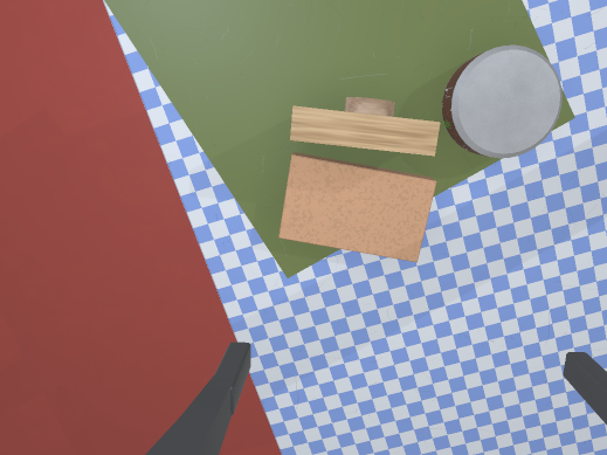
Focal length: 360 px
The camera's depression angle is 72°.
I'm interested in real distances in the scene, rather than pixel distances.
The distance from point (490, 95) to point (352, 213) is 14.1 centimeters.
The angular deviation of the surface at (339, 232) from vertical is 90°.
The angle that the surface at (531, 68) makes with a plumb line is 90°.
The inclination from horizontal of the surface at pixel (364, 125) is 0°.
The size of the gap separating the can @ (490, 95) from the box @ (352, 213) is 3.6 centimeters.
